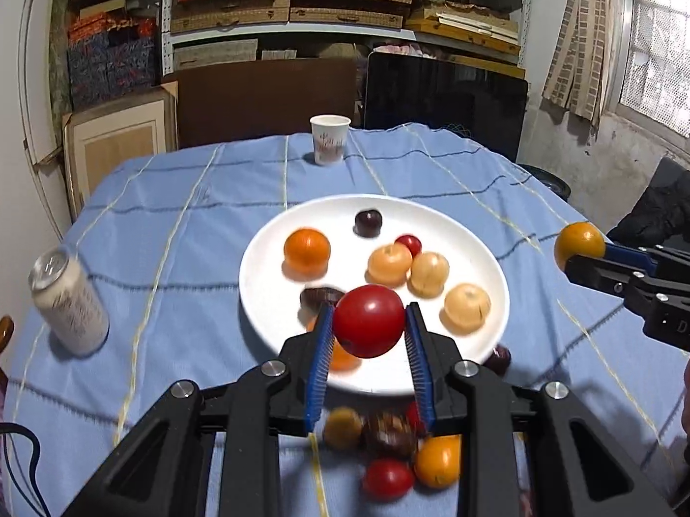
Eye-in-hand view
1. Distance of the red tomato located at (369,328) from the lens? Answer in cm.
Its depth is about 10.7 cm.
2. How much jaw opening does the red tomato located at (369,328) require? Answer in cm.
Probably around 2.6 cm.
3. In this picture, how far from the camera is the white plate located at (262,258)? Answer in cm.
Roughly 28.6 cm.
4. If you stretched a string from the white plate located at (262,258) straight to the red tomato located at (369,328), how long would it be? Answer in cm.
That's roughly 20.8 cm.
